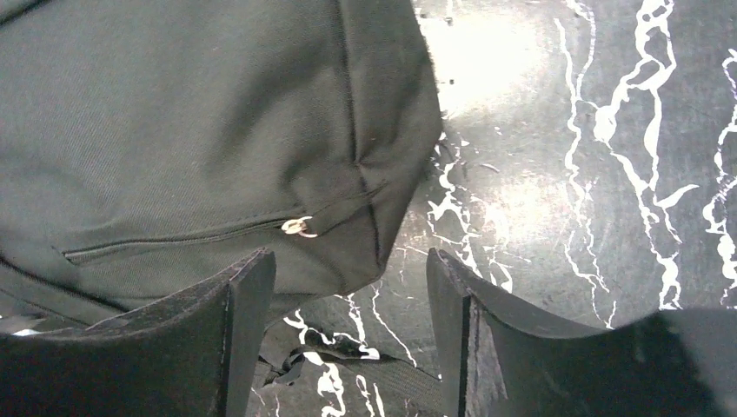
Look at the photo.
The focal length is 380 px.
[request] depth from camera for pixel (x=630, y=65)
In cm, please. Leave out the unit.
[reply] 22.1
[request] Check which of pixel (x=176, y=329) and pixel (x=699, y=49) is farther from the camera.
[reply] pixel (x=699, y=49)
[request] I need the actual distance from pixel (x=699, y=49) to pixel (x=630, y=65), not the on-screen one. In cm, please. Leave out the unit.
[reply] 3.5
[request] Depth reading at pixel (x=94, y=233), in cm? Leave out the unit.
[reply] 20.3
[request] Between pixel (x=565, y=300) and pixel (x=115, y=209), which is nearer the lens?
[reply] pixel (x=115, y=209)
